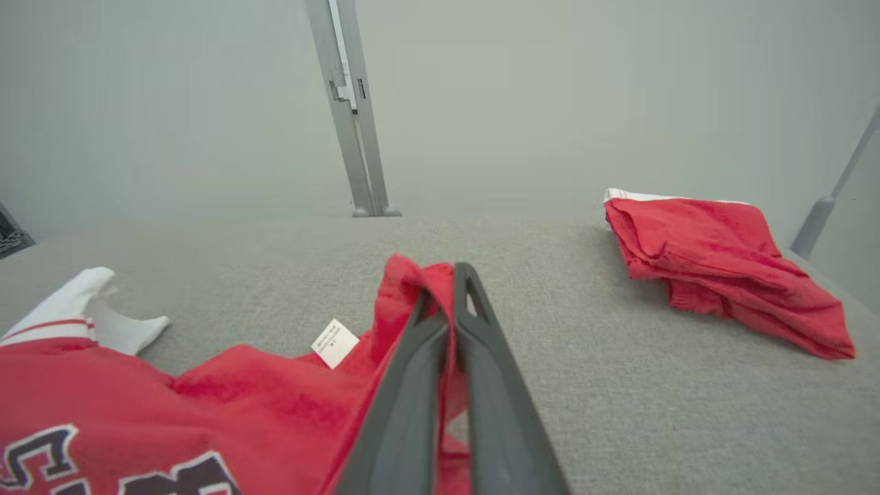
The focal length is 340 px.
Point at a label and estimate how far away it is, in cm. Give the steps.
Pixel: (335, 342)
Edge pixels: (321, 358), (347, 329)
Size in pixels = sqrt((347 - 321)^2 + (358 - 329)^2) = 39 px
Real size: about 2.7 cm
Distance from the camera = focal length * real size / size in pixels = 340 * 2.7 / 39 = 23.5 cm
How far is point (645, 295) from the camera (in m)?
0.28
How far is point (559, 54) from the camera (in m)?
0.58
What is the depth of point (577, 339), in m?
0.25
